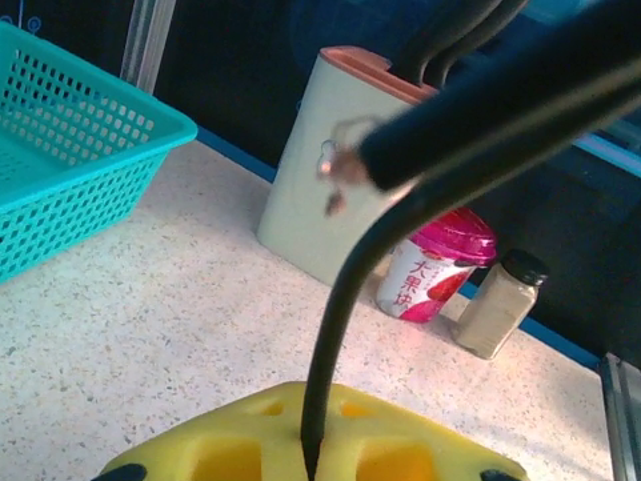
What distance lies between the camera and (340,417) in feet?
0.257

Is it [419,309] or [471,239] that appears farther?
[419,309]

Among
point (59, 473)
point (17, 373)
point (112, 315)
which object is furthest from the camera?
point (112, 315)

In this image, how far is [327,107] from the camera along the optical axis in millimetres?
455

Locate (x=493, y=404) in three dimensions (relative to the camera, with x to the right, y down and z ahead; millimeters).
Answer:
(155, 147, 473)

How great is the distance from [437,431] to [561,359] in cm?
57.6

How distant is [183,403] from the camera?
345 mm

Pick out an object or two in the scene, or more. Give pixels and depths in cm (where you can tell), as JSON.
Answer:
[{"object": "teal basket", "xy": [77, 144], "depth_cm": 48.9}, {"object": "knife block", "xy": [331, 211]}]

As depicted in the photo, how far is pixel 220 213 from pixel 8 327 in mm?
257

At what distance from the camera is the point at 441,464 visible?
6.6 centimetres

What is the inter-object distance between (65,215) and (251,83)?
40.1 cm

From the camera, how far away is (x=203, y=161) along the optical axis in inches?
25.32

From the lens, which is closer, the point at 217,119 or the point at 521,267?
the point at 521,267

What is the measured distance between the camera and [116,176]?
393mm

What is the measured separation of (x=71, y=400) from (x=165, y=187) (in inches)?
11.54

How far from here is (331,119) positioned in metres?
0.458

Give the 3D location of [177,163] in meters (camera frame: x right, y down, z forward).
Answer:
(-0.171, -0.093, 0.615)

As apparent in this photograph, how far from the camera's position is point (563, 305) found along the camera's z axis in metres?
0.639
